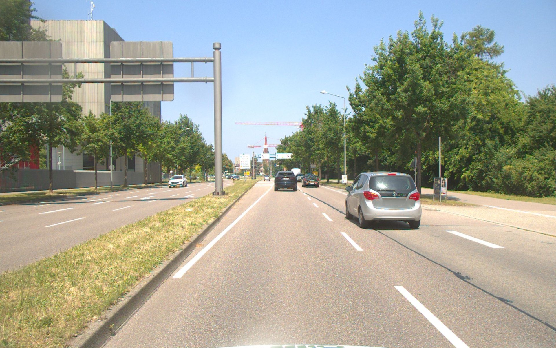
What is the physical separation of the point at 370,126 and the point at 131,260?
102 ft

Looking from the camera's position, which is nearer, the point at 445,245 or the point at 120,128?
the point at 445,245

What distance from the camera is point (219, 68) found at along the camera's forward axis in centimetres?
2450

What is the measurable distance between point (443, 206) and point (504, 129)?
784 inches

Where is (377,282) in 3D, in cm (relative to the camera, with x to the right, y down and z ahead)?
(137, 152, 672)

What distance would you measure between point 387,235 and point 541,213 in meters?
9.28

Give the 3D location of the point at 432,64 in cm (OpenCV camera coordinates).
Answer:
(863, -583, 2692)

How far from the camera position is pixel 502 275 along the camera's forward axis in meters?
7.22

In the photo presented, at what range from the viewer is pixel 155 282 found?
6.04m

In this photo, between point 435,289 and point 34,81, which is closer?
point 435,289

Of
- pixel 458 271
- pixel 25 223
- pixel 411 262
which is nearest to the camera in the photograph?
pixel 458 271

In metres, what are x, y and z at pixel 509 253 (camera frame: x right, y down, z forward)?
(4.48, 1.56, 9.24)

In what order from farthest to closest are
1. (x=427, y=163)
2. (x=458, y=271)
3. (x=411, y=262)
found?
(x=427, y=163) > (x=411, y=262) > (x=458, y=271)

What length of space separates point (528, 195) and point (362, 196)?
65.7 feet

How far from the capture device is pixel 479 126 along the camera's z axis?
126ft

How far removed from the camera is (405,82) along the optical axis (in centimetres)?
2729

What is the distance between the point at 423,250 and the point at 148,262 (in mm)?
5679

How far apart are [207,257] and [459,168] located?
3416 cm

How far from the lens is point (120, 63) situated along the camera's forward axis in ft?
80.5

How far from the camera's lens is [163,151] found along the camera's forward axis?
69.8 meters

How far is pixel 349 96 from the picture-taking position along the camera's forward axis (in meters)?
37.0

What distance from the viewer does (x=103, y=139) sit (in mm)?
45318
